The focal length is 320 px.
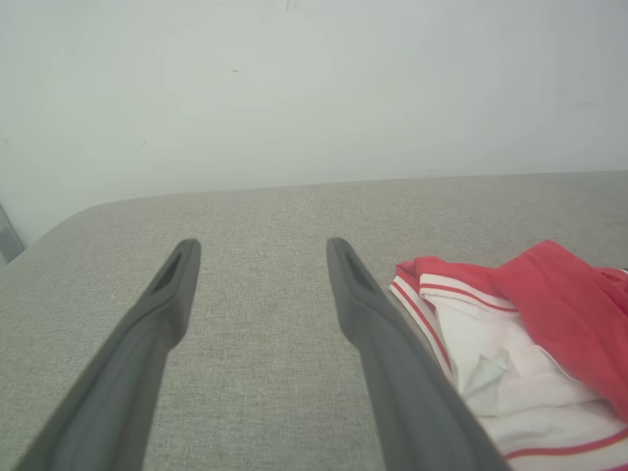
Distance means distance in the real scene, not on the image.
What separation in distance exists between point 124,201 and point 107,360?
1.658 feet

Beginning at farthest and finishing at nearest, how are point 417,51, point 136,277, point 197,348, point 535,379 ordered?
point 417,51 → point 136,277 → point 197,348 → point 535,379

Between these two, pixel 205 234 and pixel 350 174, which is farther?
pixel 350 174

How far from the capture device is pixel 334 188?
0.470 m

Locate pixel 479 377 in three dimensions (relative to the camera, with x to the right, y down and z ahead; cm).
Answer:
(9.4, 8.1, 19.3)

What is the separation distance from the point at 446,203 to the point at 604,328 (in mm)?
243

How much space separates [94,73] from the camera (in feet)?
1.772

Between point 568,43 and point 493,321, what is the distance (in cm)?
60.4

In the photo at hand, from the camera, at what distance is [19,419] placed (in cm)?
18.8

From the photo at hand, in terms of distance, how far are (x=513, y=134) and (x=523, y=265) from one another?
51.3 cm

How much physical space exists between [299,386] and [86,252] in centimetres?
30.6

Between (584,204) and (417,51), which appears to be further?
(417,51)

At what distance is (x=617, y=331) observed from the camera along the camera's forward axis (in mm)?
182

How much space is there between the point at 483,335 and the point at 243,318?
0.170 m

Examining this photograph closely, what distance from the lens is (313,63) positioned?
55.8 cm

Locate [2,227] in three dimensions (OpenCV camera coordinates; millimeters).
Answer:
(-762, -18, 681)

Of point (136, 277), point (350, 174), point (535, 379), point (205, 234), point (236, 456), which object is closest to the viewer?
point (236, 456)

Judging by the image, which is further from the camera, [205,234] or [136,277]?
[205,234]

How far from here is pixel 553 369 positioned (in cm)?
20.5

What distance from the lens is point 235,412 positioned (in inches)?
7.77

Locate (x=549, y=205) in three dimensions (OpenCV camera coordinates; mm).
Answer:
(275, -35, 396)

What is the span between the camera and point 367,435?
191 millimetres

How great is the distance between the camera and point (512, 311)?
0.804 feet
